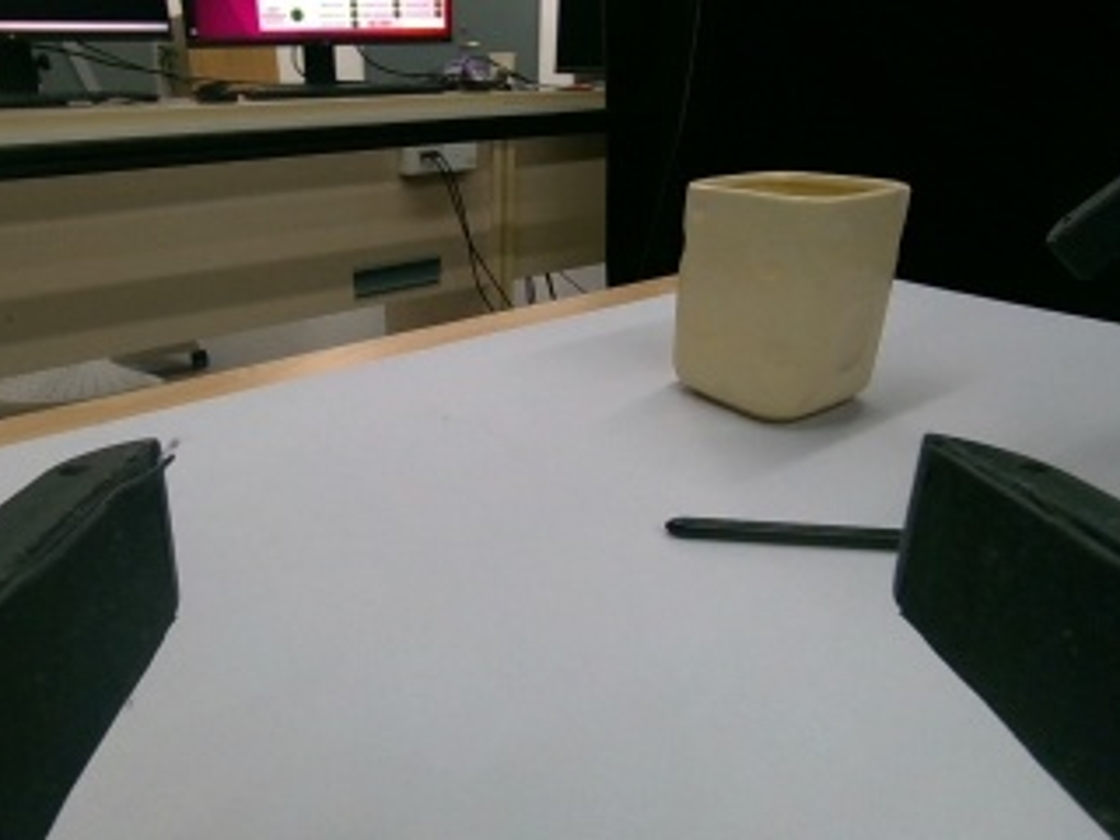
What's the actual width across the cup?
1) 0.181m 2) 0.052m 3) 0.028m 4) 0.097m

4

From this vantage point, how far off is the cup?
1) 0.232m 2) 0.334m

2

